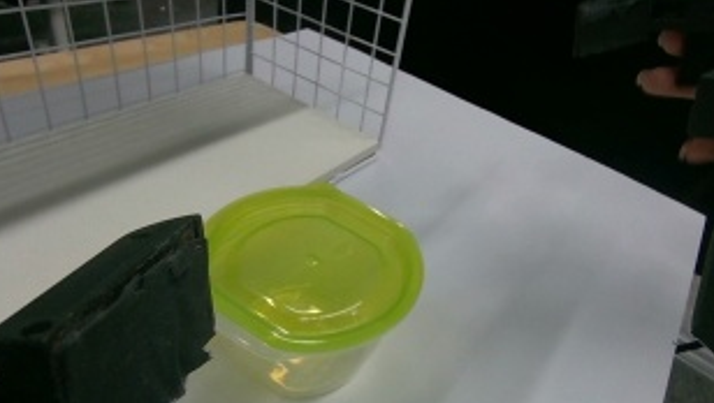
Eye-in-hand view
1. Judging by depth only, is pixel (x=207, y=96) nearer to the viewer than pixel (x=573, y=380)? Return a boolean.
False
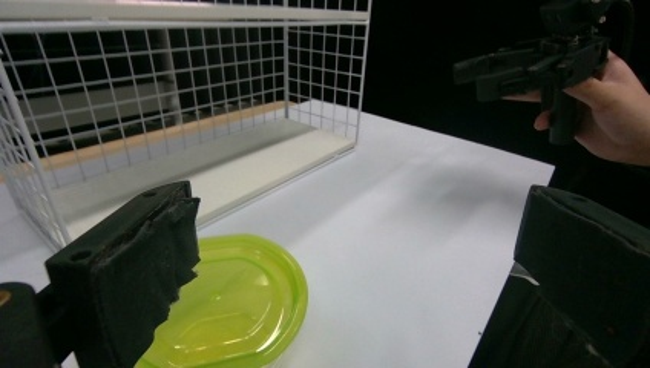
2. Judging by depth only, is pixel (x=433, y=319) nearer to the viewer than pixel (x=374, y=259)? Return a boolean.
True
